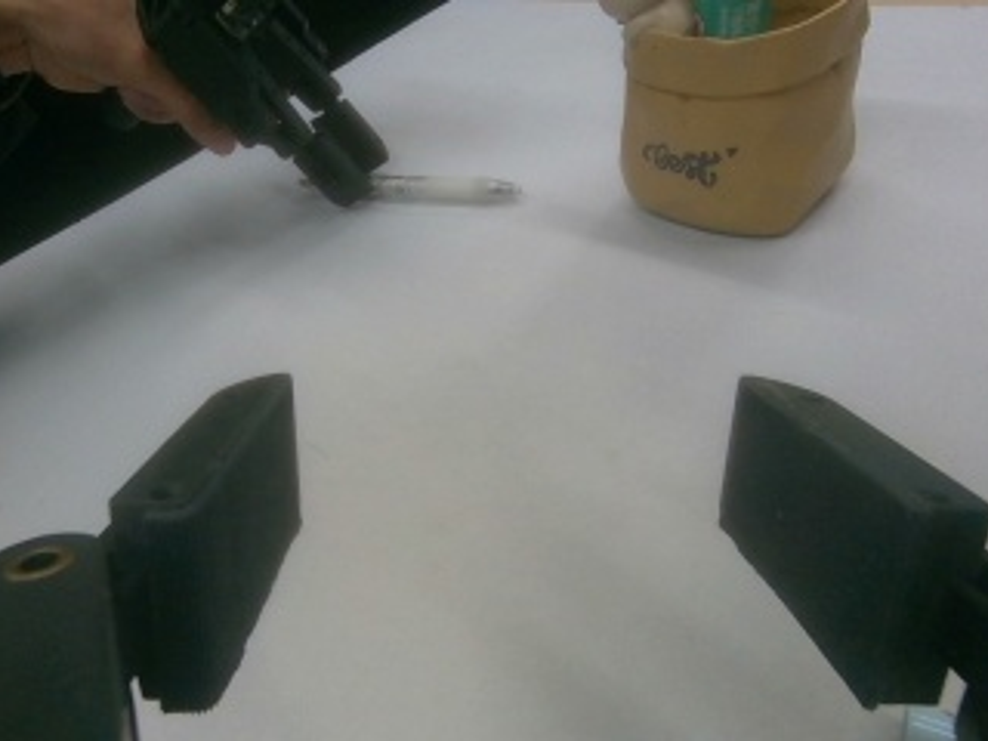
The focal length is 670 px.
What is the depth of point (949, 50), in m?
0.313
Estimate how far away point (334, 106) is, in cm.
36.3
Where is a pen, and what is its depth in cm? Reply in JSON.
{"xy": [452, 189], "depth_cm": 34.0}
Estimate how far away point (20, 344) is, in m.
0.361
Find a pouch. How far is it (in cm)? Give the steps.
Location: (739, 140)
Edge pixels: (625, 118), (853, 118)
Apparent size = 853 − 625 = 228 px
Physical size ≈ 7.8 cm
Depth = focal length × physical size ÷ apparent size = 670 × 7.8 ÷ 228 = 22.9 cm
